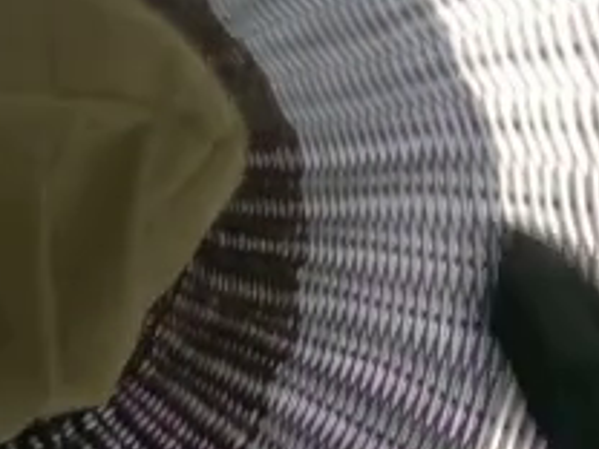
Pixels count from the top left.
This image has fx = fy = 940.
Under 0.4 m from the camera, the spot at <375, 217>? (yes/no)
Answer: No.
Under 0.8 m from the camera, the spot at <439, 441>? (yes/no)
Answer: Yes.
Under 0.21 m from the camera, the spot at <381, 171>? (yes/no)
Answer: No.
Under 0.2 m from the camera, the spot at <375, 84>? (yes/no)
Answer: No.
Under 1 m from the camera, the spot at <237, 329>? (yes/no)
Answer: Yes.
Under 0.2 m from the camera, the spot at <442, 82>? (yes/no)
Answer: No.
